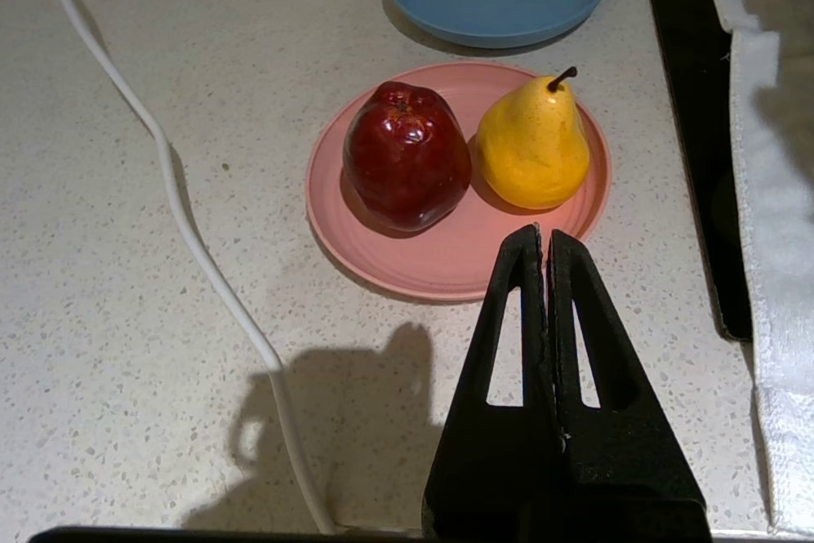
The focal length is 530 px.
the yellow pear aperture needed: 65 mm
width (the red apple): 68 mm
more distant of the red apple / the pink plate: the pink plate
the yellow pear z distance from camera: 314 mm
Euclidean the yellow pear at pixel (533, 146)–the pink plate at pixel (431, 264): 95 mm
